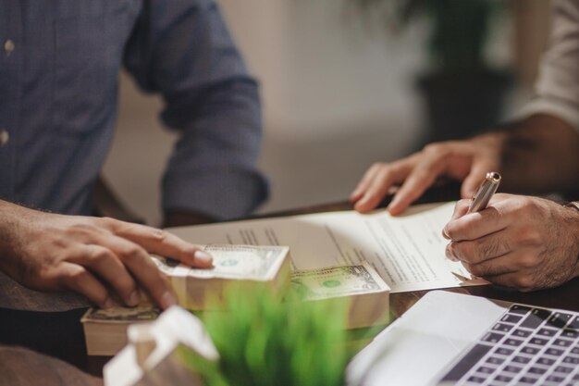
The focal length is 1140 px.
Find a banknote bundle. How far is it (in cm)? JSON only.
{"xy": [227, 274], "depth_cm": 101.9}
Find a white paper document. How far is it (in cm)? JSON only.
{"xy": [353, 244], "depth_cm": 121.9}
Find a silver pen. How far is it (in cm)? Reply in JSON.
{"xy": [485, 192], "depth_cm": 108.9}
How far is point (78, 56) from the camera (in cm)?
147.9
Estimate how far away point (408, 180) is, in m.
1.351
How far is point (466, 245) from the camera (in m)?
1.107
